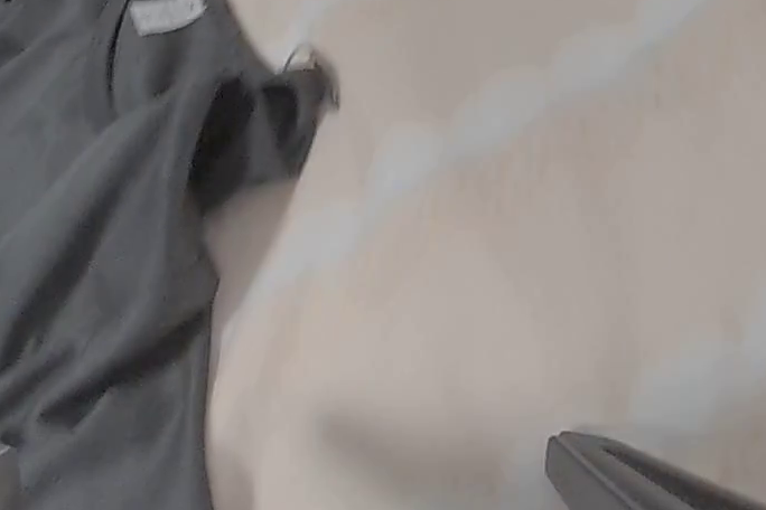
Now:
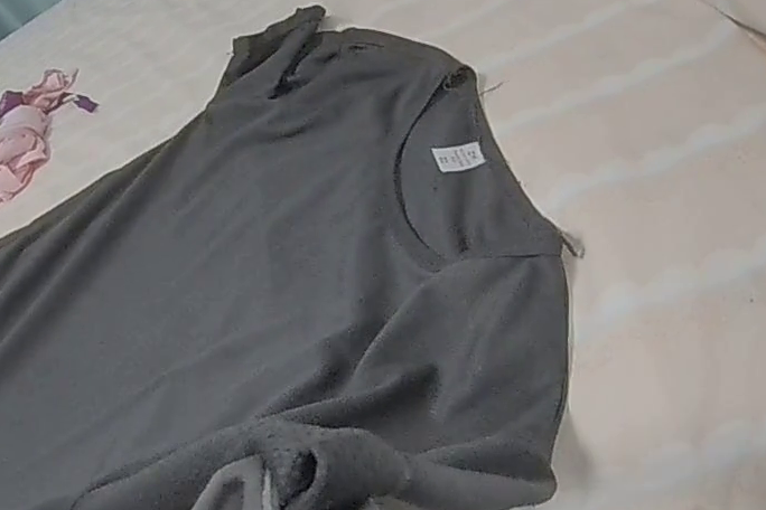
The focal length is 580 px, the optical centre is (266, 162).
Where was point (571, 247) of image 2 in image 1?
[317, 95]
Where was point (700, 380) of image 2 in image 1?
[593, 273]
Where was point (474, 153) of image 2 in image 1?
[191, 3]
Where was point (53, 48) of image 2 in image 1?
out of view
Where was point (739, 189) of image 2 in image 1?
out of view
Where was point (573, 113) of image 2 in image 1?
out of view
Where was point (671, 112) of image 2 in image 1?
out of view
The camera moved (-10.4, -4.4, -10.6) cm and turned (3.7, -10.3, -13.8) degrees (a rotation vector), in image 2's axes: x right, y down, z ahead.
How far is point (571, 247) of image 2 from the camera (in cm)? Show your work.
Same point in image 1: (317, 95)
Lens distortion: too large to triangulate
Depth ≈ 27.0 cm
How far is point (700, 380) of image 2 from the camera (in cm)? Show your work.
Same point in image 1: (593, 273)
Lens distortion: too large to triangulate
Depth ≈ 19.7 cm
